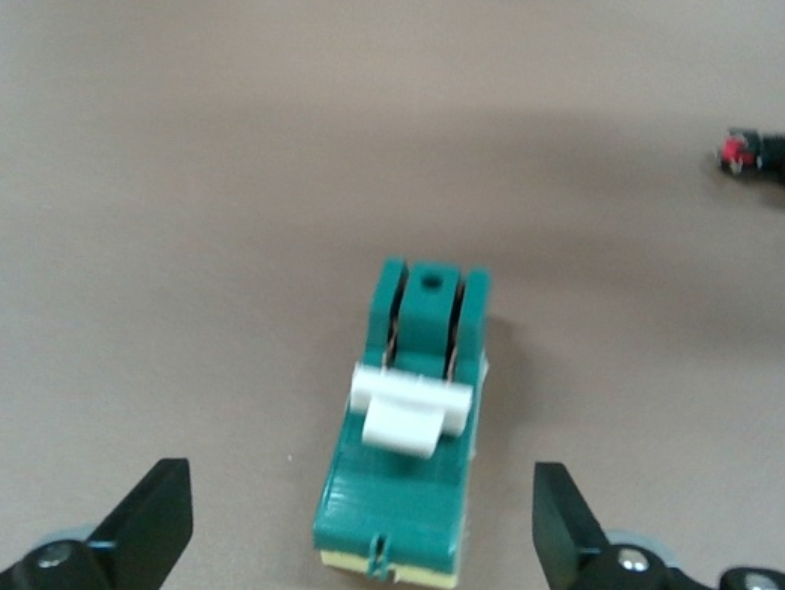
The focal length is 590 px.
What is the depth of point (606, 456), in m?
0.22
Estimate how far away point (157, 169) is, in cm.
36.0
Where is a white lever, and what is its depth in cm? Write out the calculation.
Position in the image: (402, 413)
Endpoints: (349, 400), (465, 426)
Span in the image = sqrt((465 - 349)^2 + (426 - 400)^2) = 119 px
True span ≈ 3.8 cm
Distance from the camera = focal length * true span / span in the image = 590 * 3.8 / 119 = 18.8 cm
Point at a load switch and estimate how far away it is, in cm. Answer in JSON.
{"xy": [402, 456], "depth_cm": 18.5}
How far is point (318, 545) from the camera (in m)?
0.18
